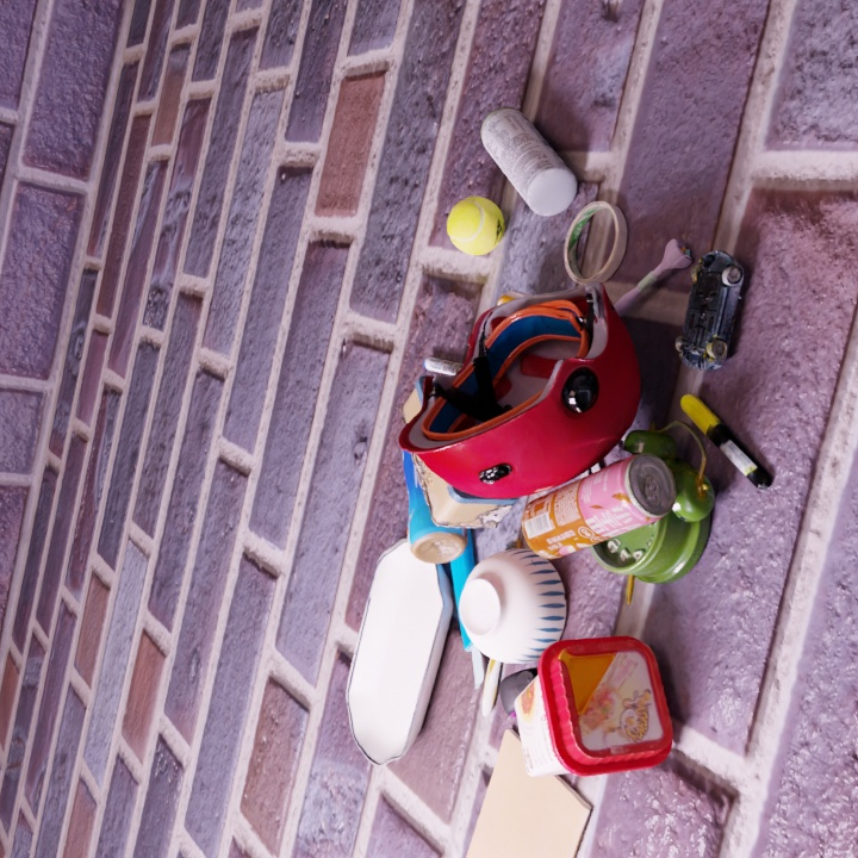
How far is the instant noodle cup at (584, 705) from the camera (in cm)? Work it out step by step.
Edge pixels: (514, 707), (668, 707)
Physical size ≈ 13.7 cm
Size in the image = 668 - 514 = 154 px
Focal length ≈ 1090 px
Distance from the camera = focal length × physical size / size in the image = 1090 × 13.7 / 154 = 97.0 cm
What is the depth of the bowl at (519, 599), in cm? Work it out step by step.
Edge pixels: (513, 548), (513, 664)
Physical size ≈ 11.6 cm
Size in the image = 664 - 548 = 116 px
Distance from the camera = focal length × physical size / size in the image = 1090 × 11.6 / 116 = 109.0 cm
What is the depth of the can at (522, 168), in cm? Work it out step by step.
Edge pixels: (488, 114), (566, 209)
Physical size ≈ 13.4 cm
Size in the image = √((566 - 488)² + (209 - 114)²) = 123 px
Distance from the camera = focal length × physical size / size in the image = 1090 × 13.4 / 123 = 118.7 cm
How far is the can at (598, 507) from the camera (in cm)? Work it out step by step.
Edge pixels: (522, 537), (674, 477)
Physical size ≈ 14.1 cm
Size in the image = √((674 - 522)² + (537 - 477)²) = 163 px
Distance from the camera = focal length × physical size / size in the image = 1090 × 14.1 / 163 = 94.3 cm
